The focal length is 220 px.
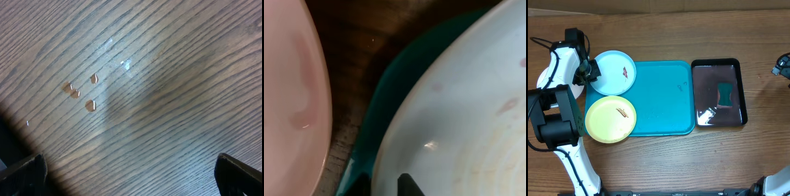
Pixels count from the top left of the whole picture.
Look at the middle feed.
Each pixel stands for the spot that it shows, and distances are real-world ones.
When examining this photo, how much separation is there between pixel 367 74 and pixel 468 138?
0.178ft

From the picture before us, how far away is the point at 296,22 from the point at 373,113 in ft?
0.17

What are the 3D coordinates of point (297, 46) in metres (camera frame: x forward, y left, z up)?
(0.100, 0.045, 0.024)

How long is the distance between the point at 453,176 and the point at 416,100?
0.134 feet

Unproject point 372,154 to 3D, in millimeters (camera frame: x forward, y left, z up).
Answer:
(108, 11, -28)

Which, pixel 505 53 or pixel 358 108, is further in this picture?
pixel 358 108

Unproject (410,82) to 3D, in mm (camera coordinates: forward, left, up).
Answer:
(97, -7, 7)

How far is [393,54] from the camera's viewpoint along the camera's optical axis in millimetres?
102

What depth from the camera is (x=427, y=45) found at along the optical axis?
0.310 ft

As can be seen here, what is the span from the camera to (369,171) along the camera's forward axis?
109 mm

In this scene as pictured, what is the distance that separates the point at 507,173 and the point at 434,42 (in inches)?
2.69

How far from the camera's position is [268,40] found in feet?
0.32

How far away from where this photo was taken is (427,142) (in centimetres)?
9.9

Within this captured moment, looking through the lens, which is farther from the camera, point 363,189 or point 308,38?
point 308,38

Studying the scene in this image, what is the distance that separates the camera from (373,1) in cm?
9.5

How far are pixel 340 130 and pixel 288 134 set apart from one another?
2.8 centimetres

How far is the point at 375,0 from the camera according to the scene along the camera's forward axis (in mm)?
95

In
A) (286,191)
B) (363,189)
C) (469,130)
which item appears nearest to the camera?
(363,189)

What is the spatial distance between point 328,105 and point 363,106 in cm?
1.7

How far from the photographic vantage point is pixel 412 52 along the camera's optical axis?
9.6 centimetres

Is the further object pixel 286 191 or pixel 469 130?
pixel 286 191

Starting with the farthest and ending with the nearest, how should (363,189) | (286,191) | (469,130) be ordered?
(286,191) > (469,130) > (363,189)

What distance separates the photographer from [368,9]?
9.6 centimetres
